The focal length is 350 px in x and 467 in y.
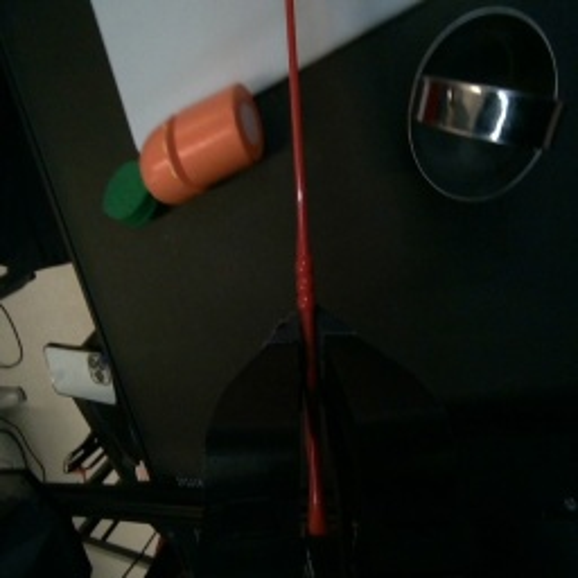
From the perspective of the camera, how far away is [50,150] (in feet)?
0.911

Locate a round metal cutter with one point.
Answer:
[477,102]

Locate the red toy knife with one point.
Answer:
(301, 206)

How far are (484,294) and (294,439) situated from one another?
0.508 feet

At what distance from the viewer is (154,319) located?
284 millimetres

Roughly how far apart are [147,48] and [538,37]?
20.9cm

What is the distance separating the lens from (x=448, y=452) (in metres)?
0.071

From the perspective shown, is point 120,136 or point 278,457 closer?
point 278,457

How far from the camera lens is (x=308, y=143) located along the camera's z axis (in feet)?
0.659

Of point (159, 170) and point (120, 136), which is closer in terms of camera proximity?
point (159, 170)

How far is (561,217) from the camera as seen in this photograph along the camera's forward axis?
16.5cm

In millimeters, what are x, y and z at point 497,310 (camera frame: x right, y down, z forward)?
(110, 8, 186)

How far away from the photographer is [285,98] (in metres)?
0.198

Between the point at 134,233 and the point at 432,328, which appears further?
the point at 134,233

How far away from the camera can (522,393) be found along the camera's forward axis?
0.193 m

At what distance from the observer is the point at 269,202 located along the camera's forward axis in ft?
0.718

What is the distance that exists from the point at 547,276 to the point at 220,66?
0.644ft

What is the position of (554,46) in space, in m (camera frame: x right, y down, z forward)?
(0.113, -0.078, 0.150)

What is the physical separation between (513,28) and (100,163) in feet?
0.858
